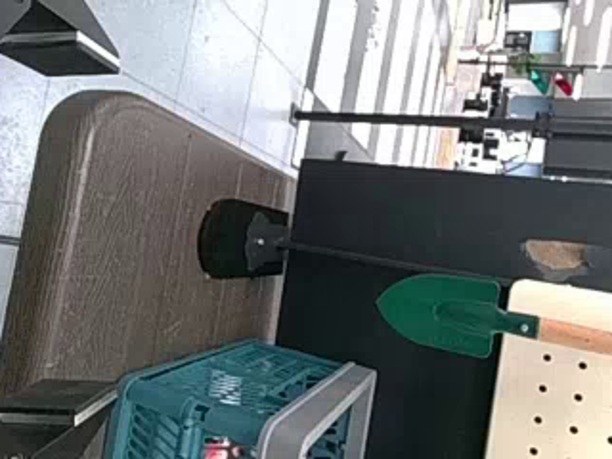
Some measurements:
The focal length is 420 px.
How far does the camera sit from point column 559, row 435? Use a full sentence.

The depth of point column 559, row 435 is 37.0 cm.

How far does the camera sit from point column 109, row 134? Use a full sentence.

The depth of point column 109, row 134 is 30.2 cm.

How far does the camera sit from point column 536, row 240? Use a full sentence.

The depth of point column 536, row 240 is 44.0 cm.

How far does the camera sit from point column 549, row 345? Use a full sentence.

The depth of point column 549, row 345 is 38.2 cm.

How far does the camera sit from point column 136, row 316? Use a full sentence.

The depth of point column 136, row 316 is 34.2 cm.

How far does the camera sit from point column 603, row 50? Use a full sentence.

The depth of point column 603, row 50 is 326.5 cm.

